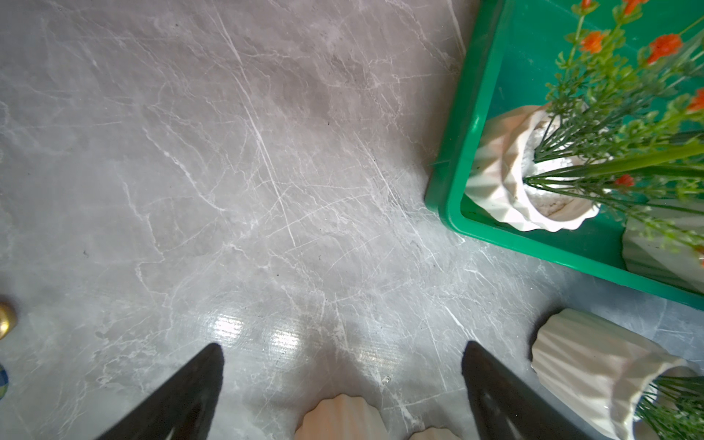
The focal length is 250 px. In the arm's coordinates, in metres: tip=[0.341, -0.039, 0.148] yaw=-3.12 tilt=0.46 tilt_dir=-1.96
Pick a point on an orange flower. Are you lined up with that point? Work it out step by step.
Orange flower: pixel (592, 41)
Where the gripper would land: (317, 267)
Gap right in the image ~ 0.120 m
Gap up in the image ~ 0.125 m
Image right, in the arm's axes = (cos(yaw), sin(yaw)) = (cos(-3.12), sin(-3.12)) = (-1.000, -0.022)
Image up, in the arm's axes = (-sin(yaw), cos(yaw)) = (0.022, -1.000)
Move = gap right * image right + gap up * image up = 0.120 * (-1.000, -0.022) + 0.125 * (0.022, -1.000) = (-0.117, -0.128) m
Goal = tip + move = (0.341, -0.039) + (-0.117, -0.128) = (0.224, -0.167) m
Distance to move = sqrt((-0.117)**2 + (-0.128)**2) = 0.173 m
Lined up (within 0.02 m)? 0.173 >= 0.02, so no
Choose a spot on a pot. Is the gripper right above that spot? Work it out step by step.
Pot: pixel (495, 188)
Where the gripper would land: (317, 267)
Gap right in the image ~ 0.124 m
Gap up in the image ~ 0.064 m
Image right, in the arm's axes = (cos(yaw), sin(yaw)) = (cos(-3.12), sin(-3.12)) = (-1.000, -0.022)
Image up, in the arm's axes = (-sin(yaw), cos(yaw)) = (0.022, -1.000)
Move = gap right * image right + gap up * image up = 0.124 * (-1.000, -0.022) + 0.064 * (0.022, -1.000) = (-0.123, -0.067) m
Goal = tip + move = (0.341, -0.039) + (-0.123, -0.067) = (0.218, -0.106) m
Distance to move = sqrt((-0.123)**2 + (-0.067)**2) = 0.140 m
Lined up (within 0.02 m)? 0.140 >= 0.02, so no
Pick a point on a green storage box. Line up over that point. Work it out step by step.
Green storage box: pixel (517, 43)
Where the gripper would land: (317, 267)
Gap right in the image ~ 0.196 m
Gap up in the image ~ 0.200 m
Image right, in the arm's axes = (cos(yaw), sin(yaw)) = (cos(-3.12), sin(-3.12)) = (-1.000, -0.022)
Image up, in the arm's axes = (-sin(yaw), cos(yaw)) = (0.022, -1.000)
Move = gap right * image right + gap up * image up = 0.196 * (-1.000, -0.022) + 0.200 * (0.022, -1.000) = (-0.192, -0.204) m
Goal = tip + move = (0.341, -0.039) + (-0.192, -0.204) = (0.149, -0.243) m
Distance to move = sqrt((-0.192)**2 + (-0.204)**2) = 0.280 m
Lined up to begin with (within 0.02 m)? 0.280 >= 0.02, so no
